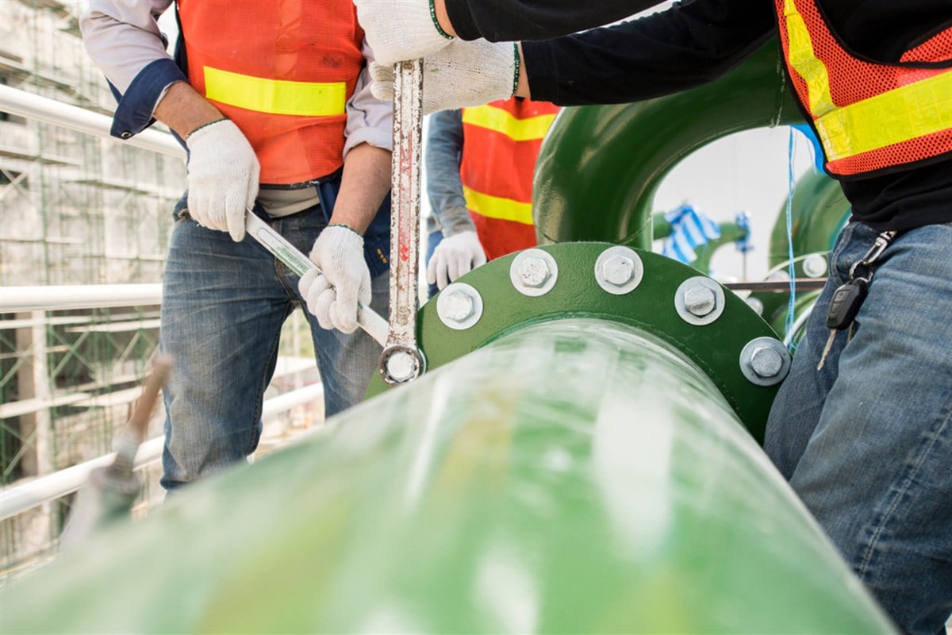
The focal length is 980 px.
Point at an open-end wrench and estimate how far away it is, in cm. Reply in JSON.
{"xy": [404, 228], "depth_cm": 131.1}
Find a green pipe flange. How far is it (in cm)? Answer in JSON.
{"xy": [614, 309], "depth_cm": 117.6}
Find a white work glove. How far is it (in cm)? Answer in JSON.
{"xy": [458, 75], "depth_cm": 143.5}
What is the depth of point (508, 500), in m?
0.58
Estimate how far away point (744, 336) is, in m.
1.23
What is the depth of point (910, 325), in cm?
104.1
